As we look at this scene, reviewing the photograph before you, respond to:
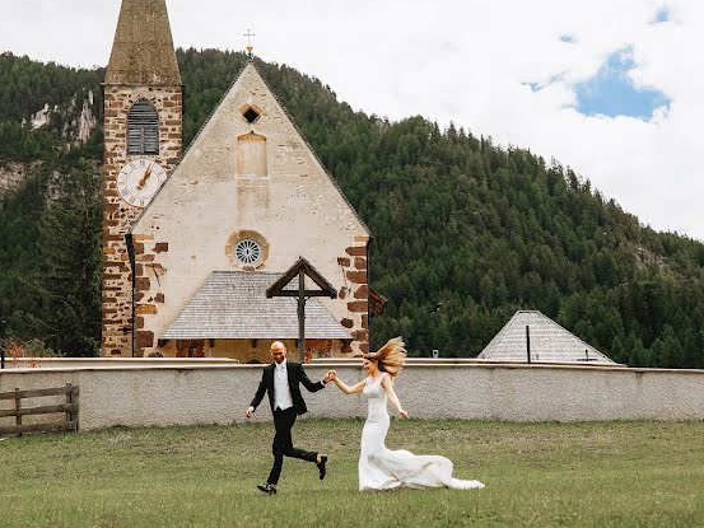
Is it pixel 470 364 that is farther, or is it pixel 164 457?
pixel 470 364

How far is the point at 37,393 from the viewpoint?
76.6 feet

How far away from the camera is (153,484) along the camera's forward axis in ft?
53.1

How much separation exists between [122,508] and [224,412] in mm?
12789

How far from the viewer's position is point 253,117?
35.1 meters

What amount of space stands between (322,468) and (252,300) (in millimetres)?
17831

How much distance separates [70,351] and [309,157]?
1532 inches

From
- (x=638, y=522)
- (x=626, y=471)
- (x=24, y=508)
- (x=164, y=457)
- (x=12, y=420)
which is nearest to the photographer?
(x=638, y=522)

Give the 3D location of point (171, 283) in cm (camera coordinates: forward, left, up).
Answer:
(3339, 543, -57)

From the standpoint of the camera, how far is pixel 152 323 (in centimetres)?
3321

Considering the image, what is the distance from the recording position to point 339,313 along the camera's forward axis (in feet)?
111

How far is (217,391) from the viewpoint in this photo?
2428cm

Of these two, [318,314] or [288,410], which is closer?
[288,410]

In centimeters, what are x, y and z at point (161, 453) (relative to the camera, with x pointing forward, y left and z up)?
(2058, 352, -350)

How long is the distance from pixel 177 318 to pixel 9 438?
887cm

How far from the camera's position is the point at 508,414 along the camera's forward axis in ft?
82.2

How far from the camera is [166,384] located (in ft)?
79.1

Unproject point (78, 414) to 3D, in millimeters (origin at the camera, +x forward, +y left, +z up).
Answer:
(23683, 5796, -3181)

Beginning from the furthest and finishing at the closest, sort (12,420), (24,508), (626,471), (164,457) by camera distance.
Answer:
(12,420)
(164,457)
(626,471)
(24,508)

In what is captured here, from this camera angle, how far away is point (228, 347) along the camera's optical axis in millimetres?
31026

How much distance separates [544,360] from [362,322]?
19.8 feet

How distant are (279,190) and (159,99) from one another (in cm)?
996
